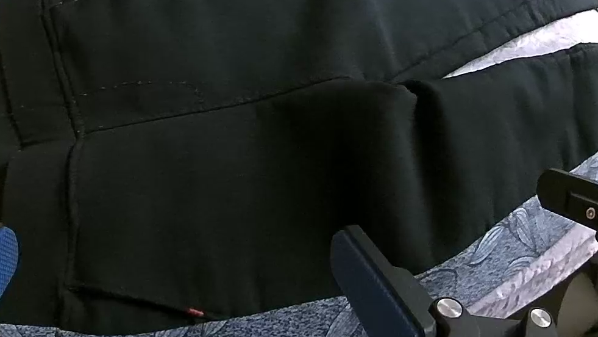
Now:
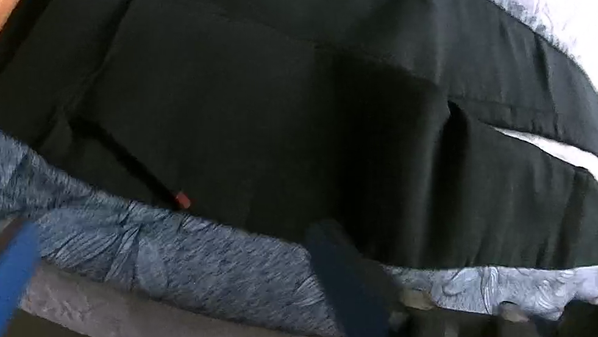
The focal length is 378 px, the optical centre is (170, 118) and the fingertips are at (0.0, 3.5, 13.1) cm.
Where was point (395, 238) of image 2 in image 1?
[401, 254]
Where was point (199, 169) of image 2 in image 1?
[197, 278]
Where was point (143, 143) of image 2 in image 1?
[140, 284]
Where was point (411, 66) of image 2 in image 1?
[358, 69]
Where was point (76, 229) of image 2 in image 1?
out of view
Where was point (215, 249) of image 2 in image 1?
out of view
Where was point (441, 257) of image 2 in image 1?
[455, 241]
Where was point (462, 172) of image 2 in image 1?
[448, 148]
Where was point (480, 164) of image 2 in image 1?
[463, 127]
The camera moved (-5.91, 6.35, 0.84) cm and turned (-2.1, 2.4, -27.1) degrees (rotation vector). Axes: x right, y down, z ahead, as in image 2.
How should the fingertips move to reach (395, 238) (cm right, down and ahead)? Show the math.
Match in image 1: (401, 254)
Lens distortion: too large to triangulate
Depth by eye: about 21.1 cm
Right of the camera: about 15.0 cm
Down from the camera: about 8.0 cm
Offset = (right, down, depth) - fingertips = (15.0, 8.0, 21.1) - (0.0, 3.5, 13.1) = (15.0, 4.5, 8.0) cm
Would the fingertips close on that exact spot? no
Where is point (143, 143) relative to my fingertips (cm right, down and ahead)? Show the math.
Match in image 1: (140, 284)
Lens distortion: too large to triangulate
Depth by eye: about 22.5 cm
Right of the camera = (x - centre x) * depth / focal length = (143 - 170) * 22.5 / 378 = -1.6 cm
Down from the camera = (y - centre y) * depth / focal length = (143 - 118) * 22.5 / 378 = 1.5 cm
Offset = (right, down, depth) - fingertips = (-1.6, 1.5, 22.5) - (0.0, 3.5, 13.1) = (-1.6, -2.0, 9.4) cm
Would the fingertips close on that exact spot? no
